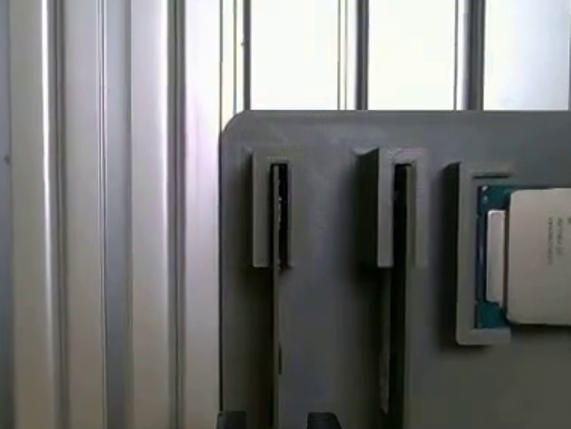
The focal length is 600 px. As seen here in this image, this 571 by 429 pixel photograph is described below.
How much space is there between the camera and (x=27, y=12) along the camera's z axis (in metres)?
0.195

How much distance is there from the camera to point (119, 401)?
195 millimetres

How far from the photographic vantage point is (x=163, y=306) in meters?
0.197

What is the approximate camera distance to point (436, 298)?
7.84 inches

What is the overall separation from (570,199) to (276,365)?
104 millimetres

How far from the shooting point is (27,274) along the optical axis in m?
0.192

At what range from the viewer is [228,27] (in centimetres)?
20.4

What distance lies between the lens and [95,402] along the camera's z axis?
193 millimetres

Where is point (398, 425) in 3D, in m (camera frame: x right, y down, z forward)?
(0.033, 0.063, 0.176)

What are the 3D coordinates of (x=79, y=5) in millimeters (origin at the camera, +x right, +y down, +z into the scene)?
(-69, -70, 197)

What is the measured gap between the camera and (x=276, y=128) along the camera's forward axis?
19.7 cm

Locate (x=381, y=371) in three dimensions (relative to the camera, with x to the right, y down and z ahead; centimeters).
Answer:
(3.1, 5.1, 19.1)

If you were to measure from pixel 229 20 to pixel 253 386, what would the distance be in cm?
12.4

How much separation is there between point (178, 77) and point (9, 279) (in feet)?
0.293

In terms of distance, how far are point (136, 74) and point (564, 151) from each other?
5.66 inches

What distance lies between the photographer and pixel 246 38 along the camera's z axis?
0.669 feet

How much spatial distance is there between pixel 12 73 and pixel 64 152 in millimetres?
31

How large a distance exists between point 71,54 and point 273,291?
104 millimetres
